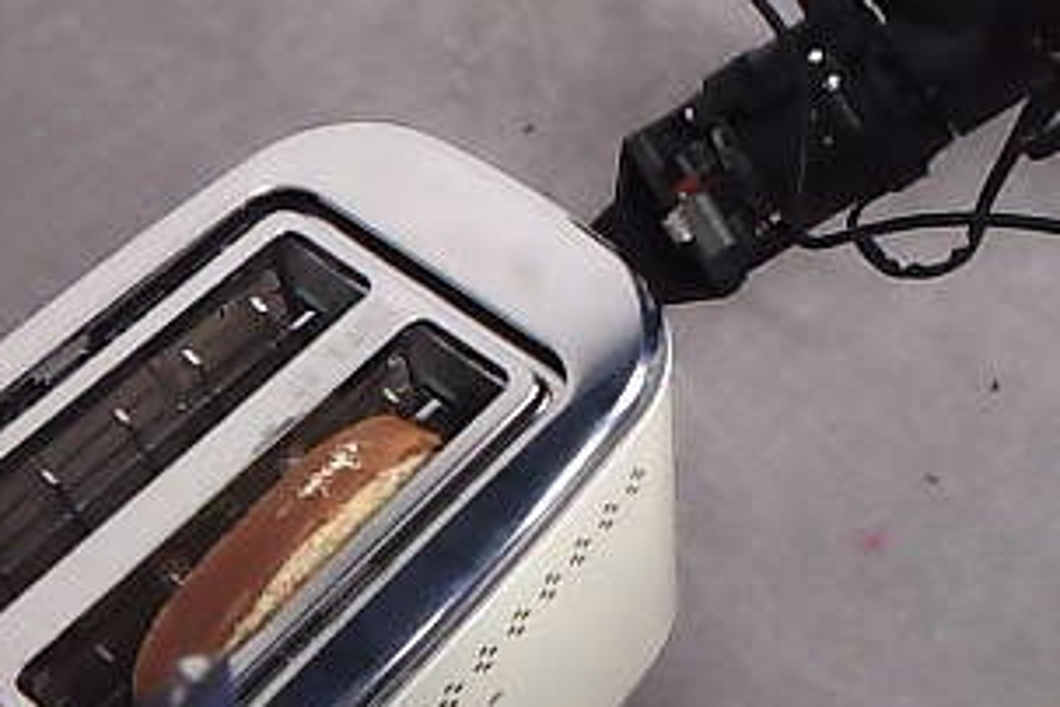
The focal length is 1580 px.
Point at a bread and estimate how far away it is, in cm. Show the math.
Location: (292, 561)
Edges: (134, 686), (401, 418)
Apparent span = sqrt((401 - 134)^2 + (686 - 418)^2) = 378 px
Real span: about 9.6 cm
Distance = focal length * real span / apparent span = 1580 * 9.6 / 378 = 40.1 cm
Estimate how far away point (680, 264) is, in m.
0.566
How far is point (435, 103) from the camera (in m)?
0.734
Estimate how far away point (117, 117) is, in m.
0.731
